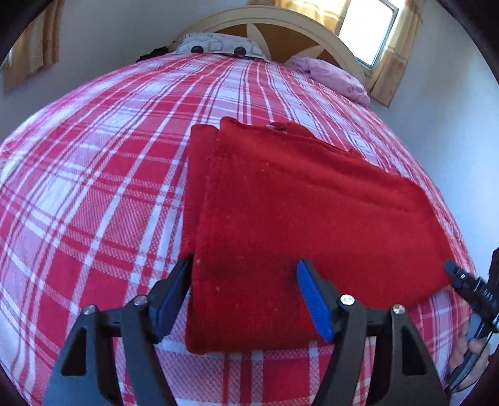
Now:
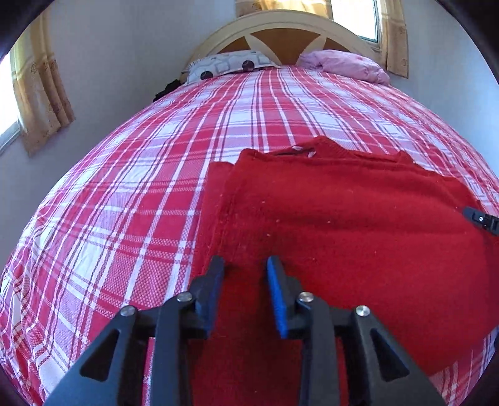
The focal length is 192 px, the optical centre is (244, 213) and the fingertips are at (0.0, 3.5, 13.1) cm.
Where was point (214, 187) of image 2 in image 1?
[200, 144]
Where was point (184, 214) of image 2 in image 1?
[167, 162]
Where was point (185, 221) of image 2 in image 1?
[168, 168]
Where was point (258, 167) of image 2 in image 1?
[242, 134]
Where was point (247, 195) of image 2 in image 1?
[237, 156]
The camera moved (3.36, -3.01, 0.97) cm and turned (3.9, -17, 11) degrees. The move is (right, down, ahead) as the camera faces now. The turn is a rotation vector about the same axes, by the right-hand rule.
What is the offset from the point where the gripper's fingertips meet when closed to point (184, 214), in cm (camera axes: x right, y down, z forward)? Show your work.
Match in image 1: (167, 162)
Lens distortion: too large to triangulate
Depth by eye ~ 19.4 cm
Right of the camera ~ -6.3 cm
Down from the camera ~ 0.1 cm
From the fingertips = (right, down, depth) - fingertips = (-6.3, 0.1, 19.4) - (0.0, 3.5, 13.1) = (-6.3, -3.4, 6.3) cm
Is that point where the fingertips would close? no
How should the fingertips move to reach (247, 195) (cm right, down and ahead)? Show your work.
Match in image 1: (237, 156)
Lens distortion: small
With the camera's turn undone = (237, 156) rotated by (-3.9, 17, -11) degrees = (285, 166)
Parallax in x = 285 - 247 = 38 px
Pixels from centre = 285 - 244 = 41 px
Depth = (focal length * move right - pixels from centre * move ahead) / parallax = (192 * 3.36 - 41 * 0.97) / 38 = (645.12 - 39.77) / 38 = 605.35 / 38 = 15.9 cm
Right of the camera = (x - centre x) * depth / focal length = (247 - 244) * 15.9 / 192 = 0.2 cm
Down from the camera = (y - centre y) * depth / focal length = (195 - 213) * 15.9 / 192 = -1.5 cm
From the fingertips = (right, down, depth) - fingertips = (0.2, -1.5, 15.9) - (0.0, 3.5, 13.1) = (0.2, -5.0, 2.8) cm
Is that point where the fingertips would close? no
